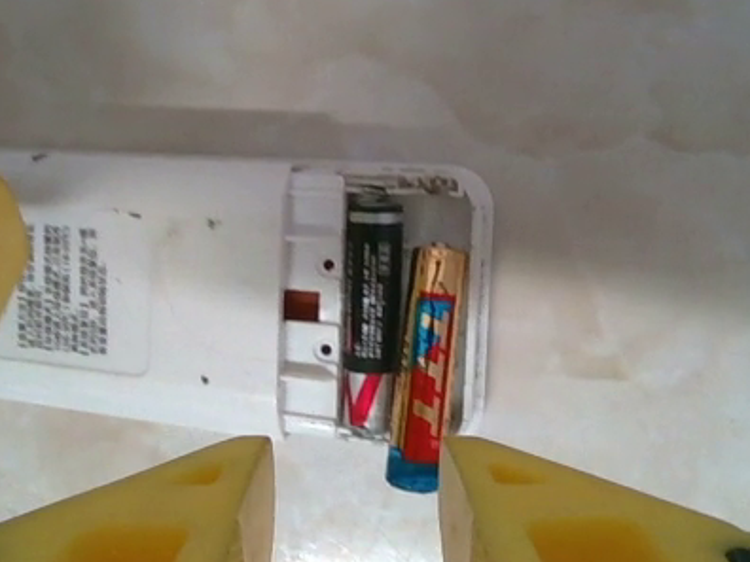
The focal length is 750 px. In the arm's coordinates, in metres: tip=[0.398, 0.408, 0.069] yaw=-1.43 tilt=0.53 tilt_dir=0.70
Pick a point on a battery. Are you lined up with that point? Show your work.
Battery: pixel (438, 267)
Going straight down, the gripper lands at: (425, 386)
Gap right in the image ≈ 0.002 m
Gap up in the image ≈ 0.021 m
Image right, in the arm's axes = (cos(yaw), sin(yaw)) = (cos(-1.43), sin(-1.43)) = (0.140, -0.990)
Image up, in the arm's axes = (-sin(yaw), cos(yaw)) = (0.990, 0.140)
Move = gap right * image right + gap up * image up = 0.002 * (0.140, -0.990) + 0.021 * (0.990, 0.140) = (0.021, 0.001) m
New position = tip + move = (0.398, 0.408) + (0.021, 0.001) = (0.419, 0.409) m
Distance to move = sqrt(0.021^2 + 0.001^2) = 0.021 m
Lined up (within 0.02 m)? 0.021 >= 0.02, so no
